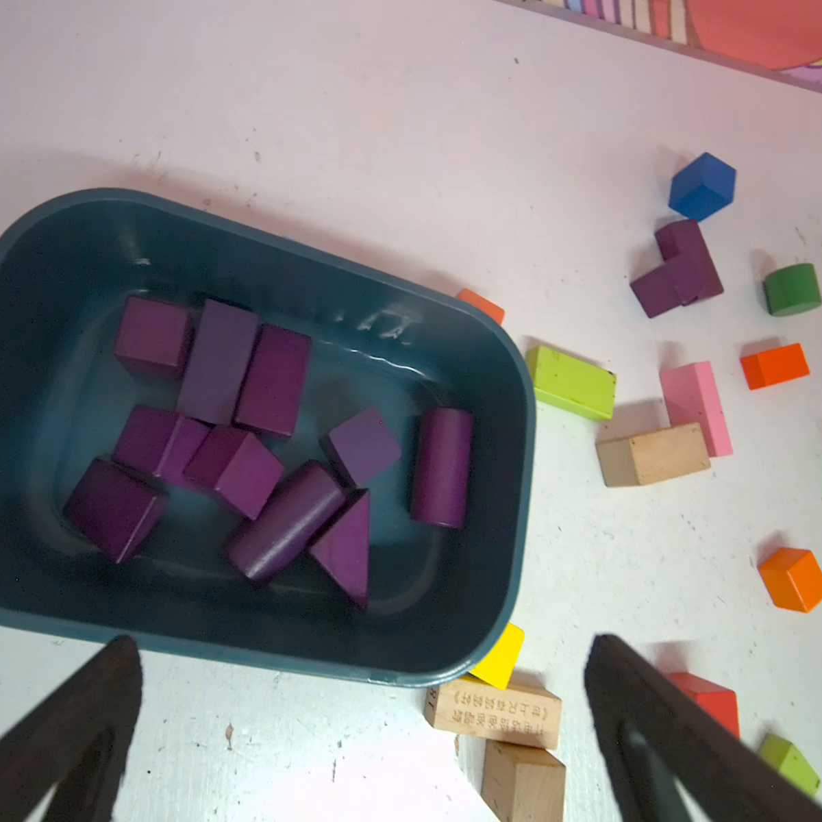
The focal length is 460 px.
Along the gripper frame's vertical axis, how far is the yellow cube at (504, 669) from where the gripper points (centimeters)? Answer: 13.2 cm down
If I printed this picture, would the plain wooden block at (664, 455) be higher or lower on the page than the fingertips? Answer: Higher
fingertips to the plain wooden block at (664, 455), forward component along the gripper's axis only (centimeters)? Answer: 18.0 cm
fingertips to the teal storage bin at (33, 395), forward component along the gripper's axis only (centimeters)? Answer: 13.3 cm
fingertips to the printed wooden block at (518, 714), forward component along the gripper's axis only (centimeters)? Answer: 8.8 cm
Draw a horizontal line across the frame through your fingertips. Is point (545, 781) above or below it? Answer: Below
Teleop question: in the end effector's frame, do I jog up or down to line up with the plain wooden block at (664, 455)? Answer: Down
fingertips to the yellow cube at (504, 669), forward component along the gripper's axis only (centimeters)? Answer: 9.0 cm
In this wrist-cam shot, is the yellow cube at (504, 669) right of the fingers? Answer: Yes
